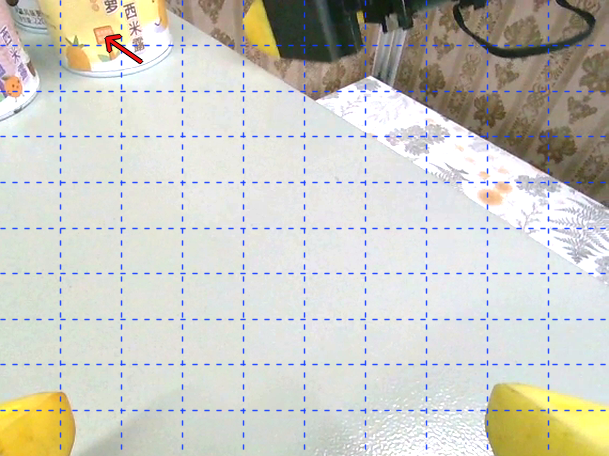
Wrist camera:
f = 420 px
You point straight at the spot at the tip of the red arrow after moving 9.6cm to the left and 8.2cm up.
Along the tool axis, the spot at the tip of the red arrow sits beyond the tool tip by 19.7cm.
